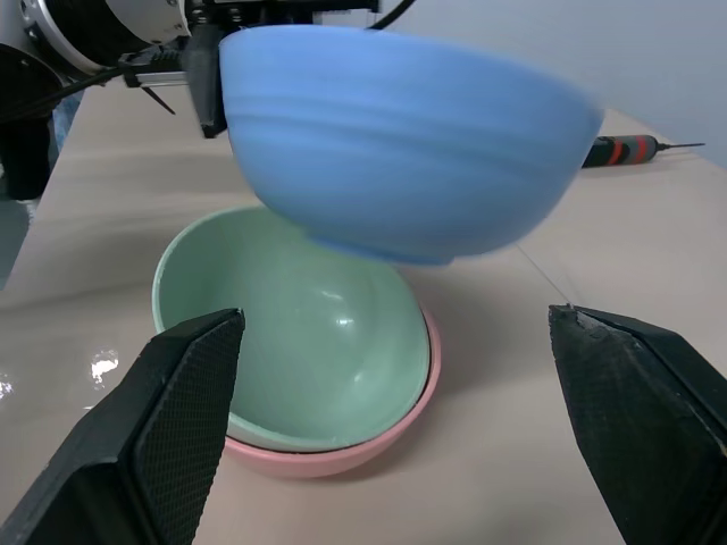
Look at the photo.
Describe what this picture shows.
A robot arm holds a blue bowl above a green bowl nested in a pink one on a light tabletop, with another gripper's black fingers in the foreground.
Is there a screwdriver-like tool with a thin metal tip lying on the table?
Yes, a tool with a thin metal tip is lying on the table.
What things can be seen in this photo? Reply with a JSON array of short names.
["blue bowl", "green bowl", "pink bowl", "robot arm", "black gripper fingers", "black and red tool with thin metal tip", "table", "wall"]
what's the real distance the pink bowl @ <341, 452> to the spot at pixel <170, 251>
115 mm.
